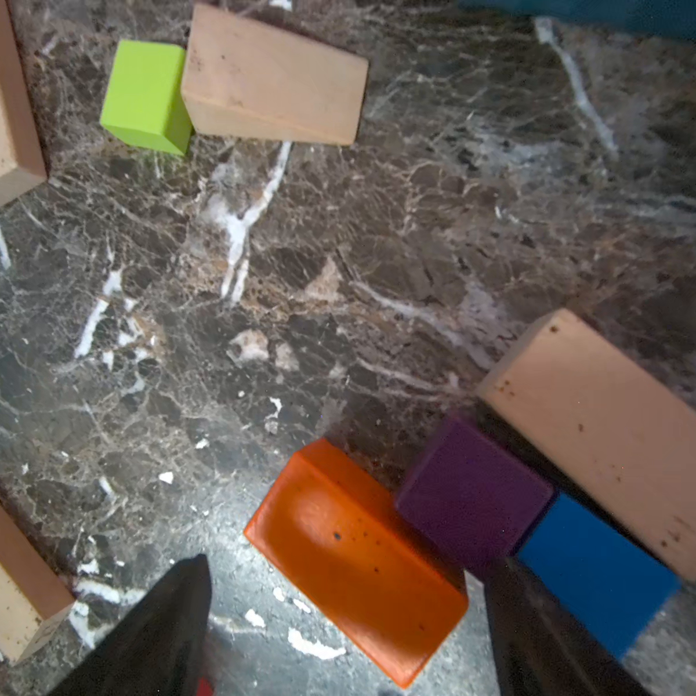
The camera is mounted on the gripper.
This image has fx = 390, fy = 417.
- Work out how much the end effector should move sideways and vertically to point at the purple cube seen at 472,499.
- right by 1.3 inches; up by 0.4 inches
- From the tips of the fingers, how far forward along the approach axis is the orange wooden bar seen at 329,530?
- around 0.6 inches
- how far forward along the gripper's axis is the purple cube seen at 472,499 relative to the finger tips
- around 0.6 inches
